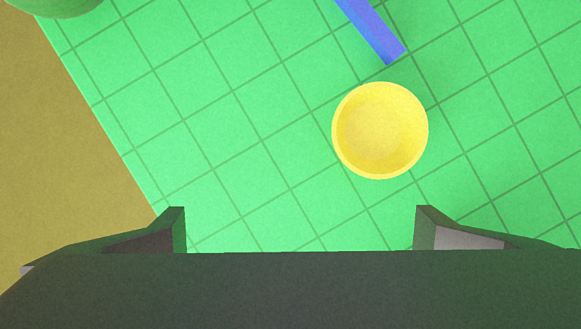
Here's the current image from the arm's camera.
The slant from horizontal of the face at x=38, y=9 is 77 degrees.
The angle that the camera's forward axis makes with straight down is 4 degrees.
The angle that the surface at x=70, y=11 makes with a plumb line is 0 degrees.
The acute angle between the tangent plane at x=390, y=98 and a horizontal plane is 63 degrees.
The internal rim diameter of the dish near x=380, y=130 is 5.1 cm.
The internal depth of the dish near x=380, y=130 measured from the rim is 1.6 cm.
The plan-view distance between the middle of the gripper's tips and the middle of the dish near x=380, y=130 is 6.1 cm.
